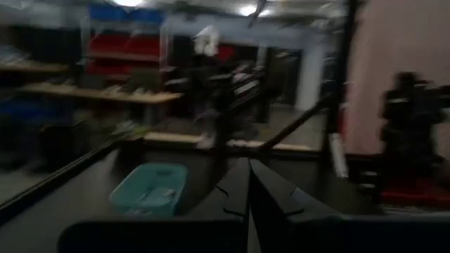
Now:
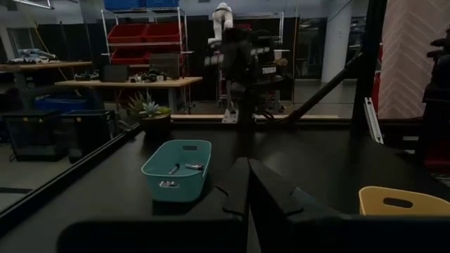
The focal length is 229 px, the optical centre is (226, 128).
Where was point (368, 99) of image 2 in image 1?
[333, 135]
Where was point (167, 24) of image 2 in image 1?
[150, 40]
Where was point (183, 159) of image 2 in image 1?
[155, 184]
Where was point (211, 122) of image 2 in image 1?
[186, 147]
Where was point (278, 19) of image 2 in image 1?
[257, 47]
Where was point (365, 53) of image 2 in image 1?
[333, 94]
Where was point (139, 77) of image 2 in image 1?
[116, 89]
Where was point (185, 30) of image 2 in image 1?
[167, 48]
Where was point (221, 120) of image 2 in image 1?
[196, 145]
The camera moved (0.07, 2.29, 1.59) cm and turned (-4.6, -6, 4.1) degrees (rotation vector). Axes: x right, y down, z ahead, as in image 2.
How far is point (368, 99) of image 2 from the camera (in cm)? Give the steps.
Match in image 1: (333, 135)
Lens distortion: small
Corrected for the turn = (333, 135) rotated by (4.6, 6, -4.1) degrees = (364, 107)
Shift in y = 107 - 99 = 8 px, too small to triangulate
Depth by eye: about 69.6 cm
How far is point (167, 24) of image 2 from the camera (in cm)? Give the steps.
Match in image 1: (150, 40)
Lens distortion: small
Corrected for the turn = (150, 40) rotated by (4.6, 6, -4.1) degrees = (167, 26)
Shift in y = 26 - 24 = 2 px, too small to triangulate
Depth by eye: about 345.4 cm
